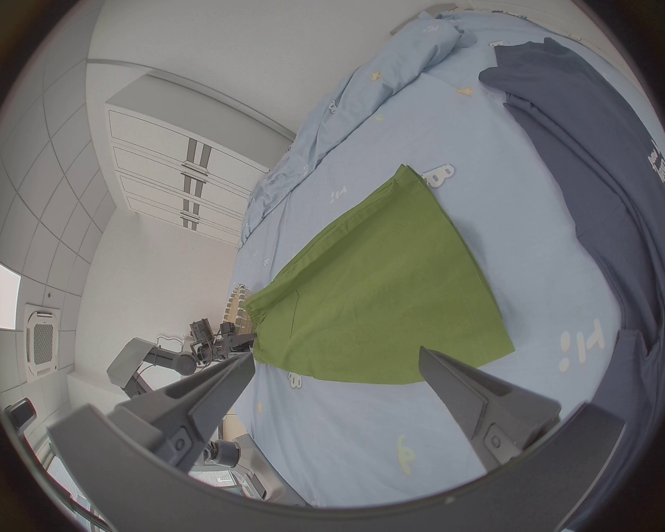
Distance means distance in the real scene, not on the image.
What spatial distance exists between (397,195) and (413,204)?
0.025 metres

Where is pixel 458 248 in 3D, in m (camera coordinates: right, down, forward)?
(0.127, -0.019, 0.158)

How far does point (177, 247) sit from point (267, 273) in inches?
99.30

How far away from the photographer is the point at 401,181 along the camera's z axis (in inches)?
8.53

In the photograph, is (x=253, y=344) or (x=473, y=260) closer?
(x=473, y=260)

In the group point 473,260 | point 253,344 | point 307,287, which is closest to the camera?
point 473,260

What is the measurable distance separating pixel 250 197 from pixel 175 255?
76.77 inches

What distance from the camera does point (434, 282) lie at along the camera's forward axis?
17.0 cm

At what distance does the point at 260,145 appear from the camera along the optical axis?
120.9 centimetres

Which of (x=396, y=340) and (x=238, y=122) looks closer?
(x=396, y=340)

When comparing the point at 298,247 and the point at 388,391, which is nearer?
the point at 388,391

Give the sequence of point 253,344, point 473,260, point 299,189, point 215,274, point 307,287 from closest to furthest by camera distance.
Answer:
1. point 473,260
2. point 307,287
3. point 253,344
4. point 299,189
5. point 215,274

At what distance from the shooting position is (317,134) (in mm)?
522

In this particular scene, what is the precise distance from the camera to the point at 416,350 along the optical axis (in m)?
0.164

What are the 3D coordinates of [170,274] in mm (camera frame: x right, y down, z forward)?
(-2428, 112, 2130)

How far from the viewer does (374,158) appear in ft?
1.085

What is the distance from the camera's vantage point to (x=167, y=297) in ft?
7.199

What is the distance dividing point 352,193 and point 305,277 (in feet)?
0.640

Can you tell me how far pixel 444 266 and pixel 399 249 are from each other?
6.4cm

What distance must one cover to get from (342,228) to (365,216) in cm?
4.0

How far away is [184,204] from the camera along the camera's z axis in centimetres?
154.5

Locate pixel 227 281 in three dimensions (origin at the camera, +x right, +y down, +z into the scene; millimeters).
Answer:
(-1715, 236, 2683)

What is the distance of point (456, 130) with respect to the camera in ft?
0.641
